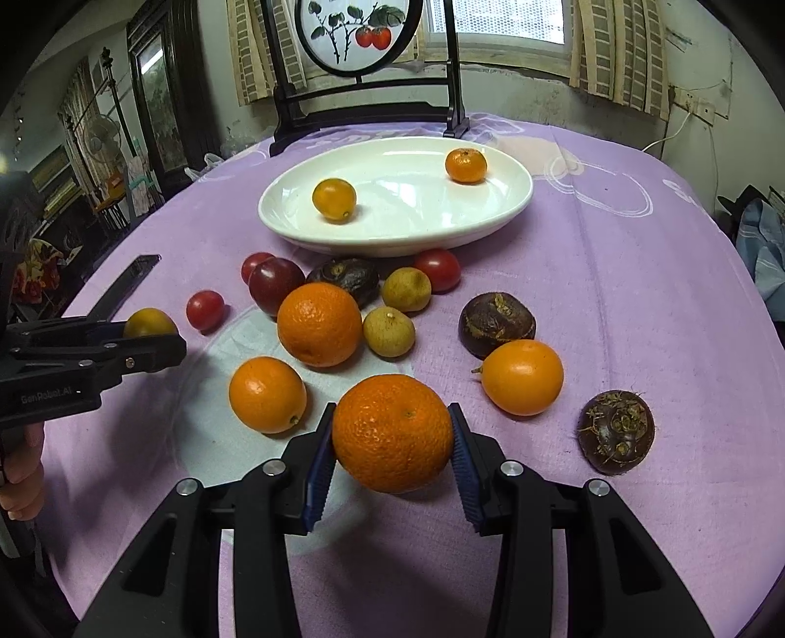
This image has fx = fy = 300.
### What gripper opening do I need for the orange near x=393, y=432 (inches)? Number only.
1.6

